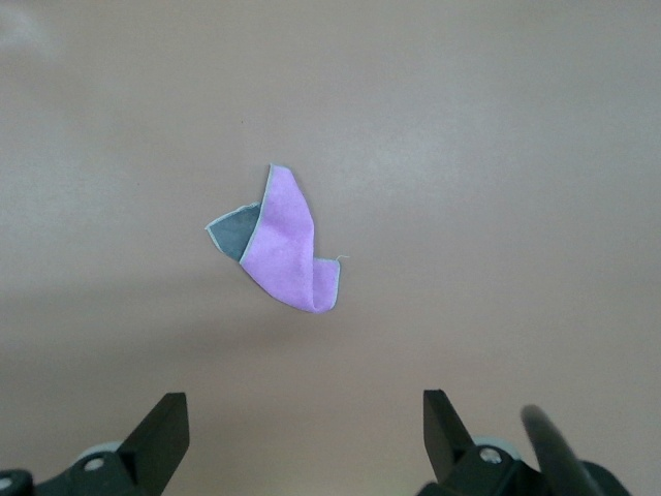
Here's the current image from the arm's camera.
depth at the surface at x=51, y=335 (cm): 64.6
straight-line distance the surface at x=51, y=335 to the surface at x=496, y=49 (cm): 83.8
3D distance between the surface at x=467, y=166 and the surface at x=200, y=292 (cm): 46.7
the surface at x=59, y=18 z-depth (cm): 59.7
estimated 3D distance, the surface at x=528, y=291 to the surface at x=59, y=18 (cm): 84.0
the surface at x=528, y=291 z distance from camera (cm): 64.4
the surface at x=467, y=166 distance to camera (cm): 62.3
